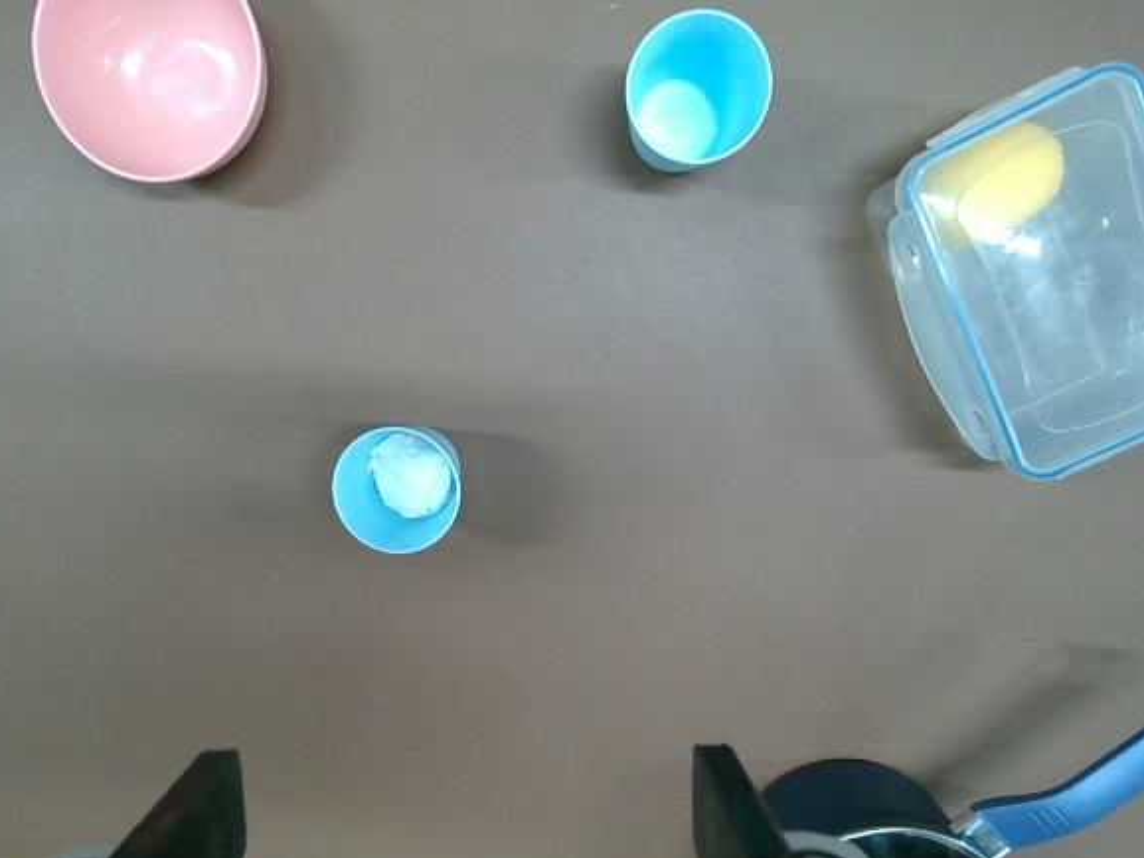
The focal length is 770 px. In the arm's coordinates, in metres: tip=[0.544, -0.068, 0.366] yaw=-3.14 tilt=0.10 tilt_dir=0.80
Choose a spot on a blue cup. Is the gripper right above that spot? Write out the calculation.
Blue cup: at (368, 518)
Where the gripper would land: (538, 463)
Gap right in the picture ≈ -0.106 m
Gap up in the picture ≈ -0.028 m
Picture right, in the arm's axes = (cos(yaw), sin(yaw)) = (cos(-3.14), sin(-3.14)) = (-1.000, -0.002)
Picture up, in the arm's axes = (-sin(yaw), cos(yaw)) = (0.002, -1.000)
Move = gap right × picture right + gap up × picture up = -0.106 × (-1.000, -0.002) + (-0.028) × (0.002, -1.000) = (0.106, 0.028) m
Target = tip + move = (0.544, -0.068) + (0.106, 0.028) = (0.650, -0.040) m
Length of the move = √(0.106² + 0.028²) = 0.110 m
Lined up (within 0.02 m)? 0.110 ≥ 0.02, so no
